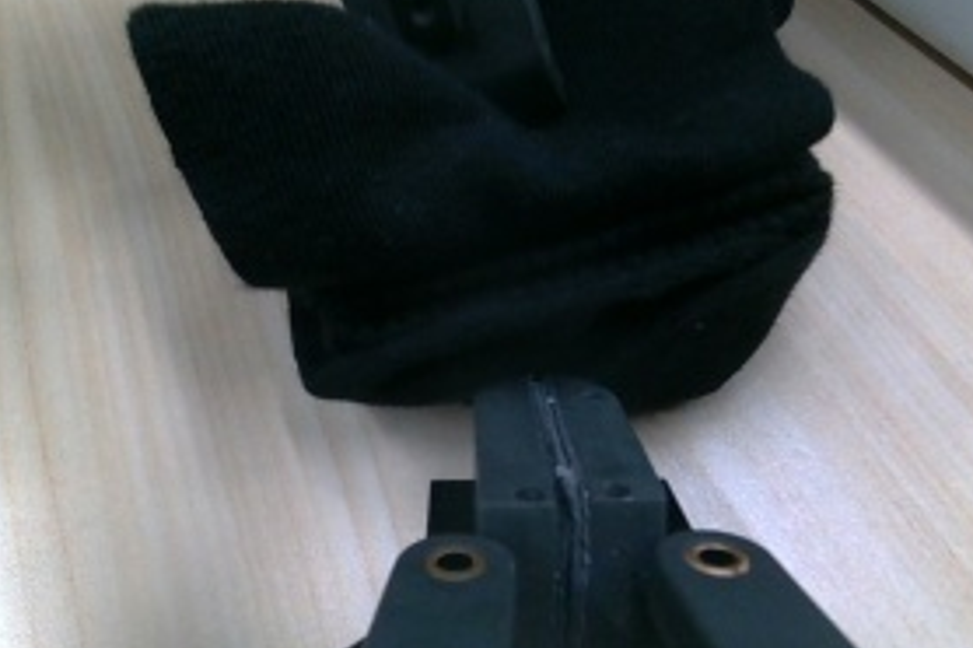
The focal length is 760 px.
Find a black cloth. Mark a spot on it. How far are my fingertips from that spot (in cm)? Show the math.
Where the fingertips would meet: pixel (531, 439), depth ≈ 11.2 cm
Black cloth: pixel (491, 246), depth ≈ 9.1 cm
Ahead = object depth - fingertip depth = 9.1 - 11.2 = -2.1 cm
Right of the fingertips ≈ -0.6 cm
Down from the fingertips ≈ -2.4 cm
Distance = √(ahead² + right² + down²) = √((-2.1)² + (-0.6)² + (-2.4)²) = 3.2 cm
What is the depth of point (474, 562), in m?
0.064
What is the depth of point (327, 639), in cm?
10.5
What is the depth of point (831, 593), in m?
0.103
